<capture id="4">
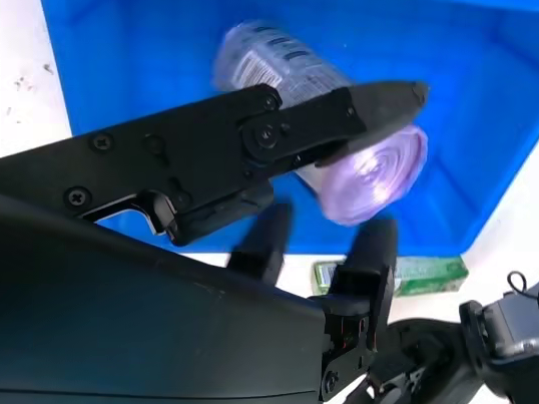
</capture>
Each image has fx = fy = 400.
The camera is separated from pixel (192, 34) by 0.231 m.
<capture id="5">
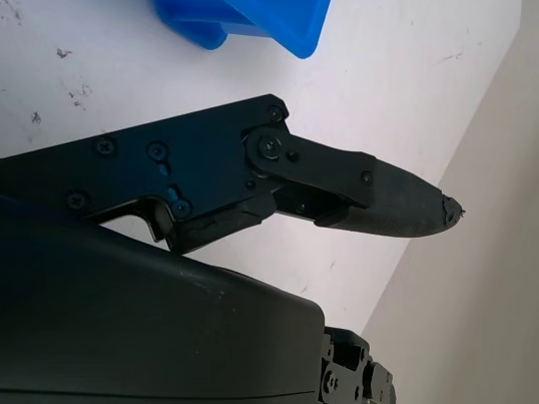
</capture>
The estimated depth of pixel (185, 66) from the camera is 0.219 m.
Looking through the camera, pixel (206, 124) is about 0.081 m away.
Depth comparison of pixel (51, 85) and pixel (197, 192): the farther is pixel (51, 85).
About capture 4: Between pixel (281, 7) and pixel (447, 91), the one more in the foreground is pixel (281, 7).
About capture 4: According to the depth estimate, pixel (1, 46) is 0.226 m from the camera.
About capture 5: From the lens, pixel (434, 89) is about 0.482 m away.
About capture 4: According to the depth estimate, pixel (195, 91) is 0.254 m from the camera.
